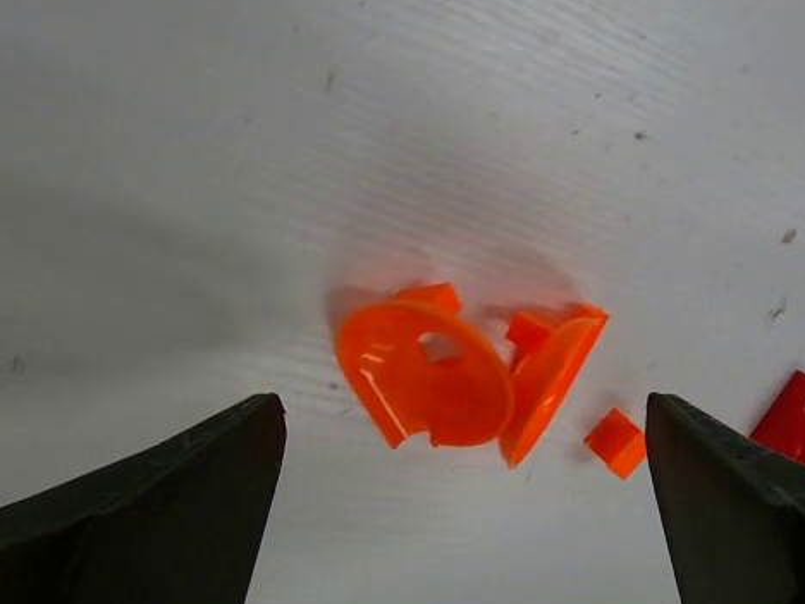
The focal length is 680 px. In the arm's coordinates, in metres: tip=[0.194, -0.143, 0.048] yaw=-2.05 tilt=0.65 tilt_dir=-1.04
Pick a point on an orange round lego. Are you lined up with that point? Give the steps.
Orange round lego: pixel (453, 394)
Spot straight below the gripper: (419, 359)
Offset right in the image ≈ 0.007 m
Offset up in the image ≈ -0.009 m
Image right, in the arm's axes = (cos(yaw), sin(yaw)) = (cos(-2.05), sin(-2.05)) = (-0.461, -0.887)
Image up, in the arm's axes = (-sin(yaw), cos(yaw)) = (0.887, -0.461)
Move = offset right × image right + offset up × image up = 0.007 × (-0.461, -0.887) + (-0.009) × (0.887, -0.461) = (-0.011, -0.002) m
Goal = tip + move = (0.194, -0.143) + (-0.011, -0.002) = (0.183, -0.145) m
Length of the move = √((-0.011)² + (-0.002)²) = 0.011 m
Lined up (within 0.02 m)? 0.011 < 0.02, so yes
